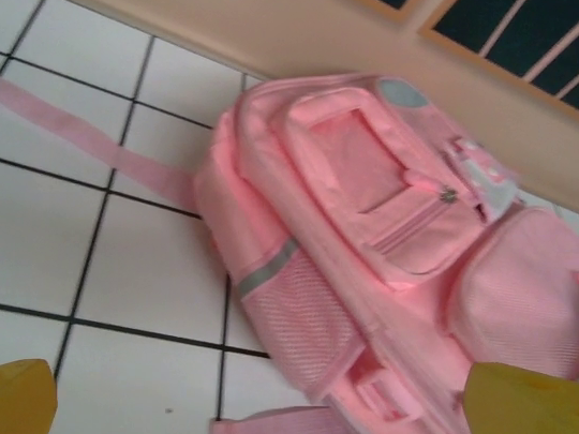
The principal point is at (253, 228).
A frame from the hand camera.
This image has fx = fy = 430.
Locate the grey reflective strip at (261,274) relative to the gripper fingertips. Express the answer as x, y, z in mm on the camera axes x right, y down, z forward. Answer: (4, -5, 177)
